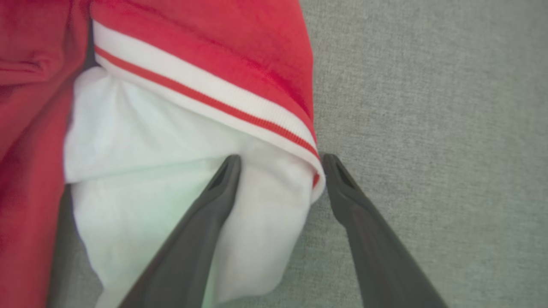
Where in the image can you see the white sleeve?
(150, 171)

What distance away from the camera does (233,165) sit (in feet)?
0.315

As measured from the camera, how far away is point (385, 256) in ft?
0.198

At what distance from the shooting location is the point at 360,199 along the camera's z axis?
7.9 cm

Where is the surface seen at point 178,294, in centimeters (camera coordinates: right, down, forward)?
(-2.5, 3.9, 5.3)

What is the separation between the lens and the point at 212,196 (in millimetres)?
81

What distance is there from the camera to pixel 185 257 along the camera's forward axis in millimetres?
61

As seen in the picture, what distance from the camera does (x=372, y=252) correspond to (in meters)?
0.063

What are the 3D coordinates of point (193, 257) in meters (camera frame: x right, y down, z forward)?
(-0.024, 0.034, 0.062)

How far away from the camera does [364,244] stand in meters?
0.066

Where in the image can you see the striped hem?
[205,96]

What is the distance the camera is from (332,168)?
0.097 metres
